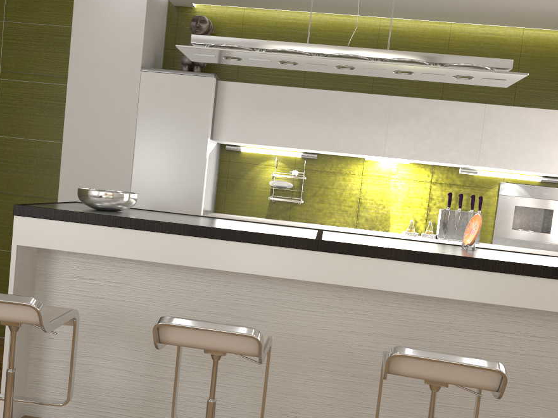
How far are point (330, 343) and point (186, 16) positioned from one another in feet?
9.48

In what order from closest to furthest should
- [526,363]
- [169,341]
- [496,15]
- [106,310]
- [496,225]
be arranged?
[169,341] < [526,363] < [106,310] < [496,15] < [496,225]

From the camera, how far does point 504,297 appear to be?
2.50 metres

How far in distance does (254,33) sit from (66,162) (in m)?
1.72

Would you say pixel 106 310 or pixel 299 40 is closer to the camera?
pixel 106 310

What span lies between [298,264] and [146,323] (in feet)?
2.92

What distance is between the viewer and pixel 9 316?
6.88 ft

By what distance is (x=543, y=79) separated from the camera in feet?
13.7

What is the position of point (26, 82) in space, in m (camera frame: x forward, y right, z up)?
(4.06, -1.83, 0.92)

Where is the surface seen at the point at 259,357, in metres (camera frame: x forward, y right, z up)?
(1.99, -0.07, -0.53)

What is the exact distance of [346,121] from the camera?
400cm

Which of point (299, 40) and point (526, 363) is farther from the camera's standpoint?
point (299, 40)

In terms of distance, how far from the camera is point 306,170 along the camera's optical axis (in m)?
4.37

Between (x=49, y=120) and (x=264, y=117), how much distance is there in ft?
5.12

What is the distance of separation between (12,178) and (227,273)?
7.20ft

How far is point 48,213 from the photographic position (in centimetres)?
267

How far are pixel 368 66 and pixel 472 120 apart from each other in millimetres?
1448

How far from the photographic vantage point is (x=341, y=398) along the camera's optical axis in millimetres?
2789

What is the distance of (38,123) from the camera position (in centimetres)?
406

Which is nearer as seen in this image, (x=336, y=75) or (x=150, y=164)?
(x=150, y=164)

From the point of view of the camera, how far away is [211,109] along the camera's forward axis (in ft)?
13.0

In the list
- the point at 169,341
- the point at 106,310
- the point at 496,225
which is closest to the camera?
the point at 169,341

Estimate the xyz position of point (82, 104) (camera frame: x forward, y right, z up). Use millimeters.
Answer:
(4033, -1416, 751)
